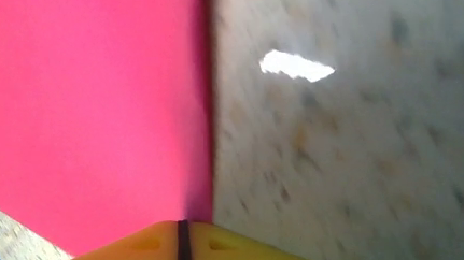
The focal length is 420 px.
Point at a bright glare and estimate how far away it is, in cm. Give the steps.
Pixel: (277, 61)
Edge pixels: (261, 59), (330, 74)
Span in the image = sqrt((330 - 261)**2 + (74 - 59)**2) = 71 px
Real span ~ 1.0 cm
Distance from the camera = focal length * real span / span in the image = 420 * 1.0 / 71 = 5.9 cm
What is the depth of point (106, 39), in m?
0.089
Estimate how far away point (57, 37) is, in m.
0.104
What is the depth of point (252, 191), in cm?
7.5
